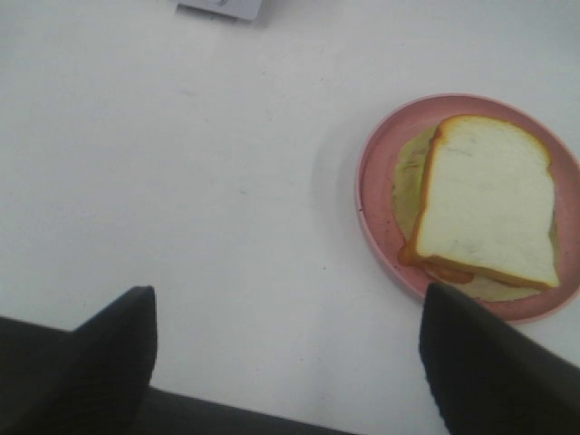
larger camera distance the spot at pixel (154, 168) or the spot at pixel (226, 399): spot at pixel (154, 168)
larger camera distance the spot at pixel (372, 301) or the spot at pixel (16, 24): spot at pixel (16, 24)
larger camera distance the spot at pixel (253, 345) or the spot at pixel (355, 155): spot at pixel (355, 155)
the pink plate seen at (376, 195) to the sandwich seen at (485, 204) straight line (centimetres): 8.6
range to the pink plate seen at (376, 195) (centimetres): 39.1
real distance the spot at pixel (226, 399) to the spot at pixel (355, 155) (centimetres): 23.3
